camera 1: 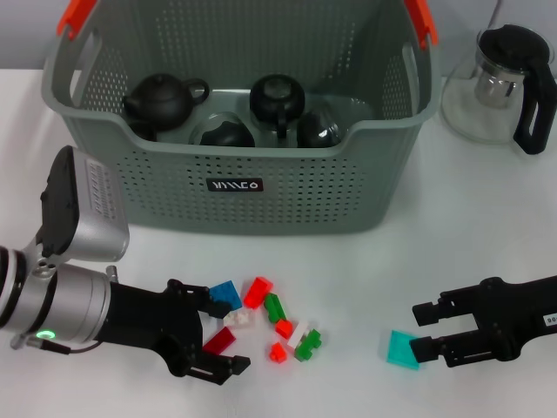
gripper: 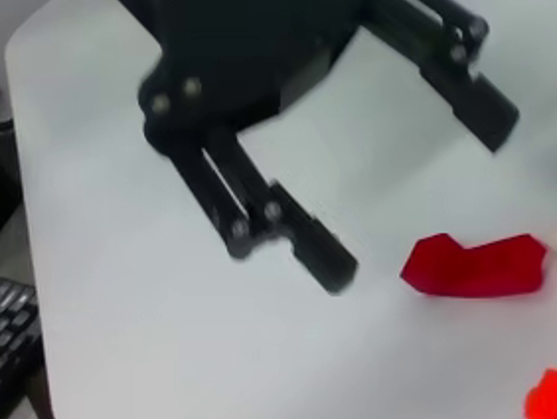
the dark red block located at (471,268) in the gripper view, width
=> About 0.7 inches.
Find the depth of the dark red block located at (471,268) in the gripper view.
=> About 15.3 inches.
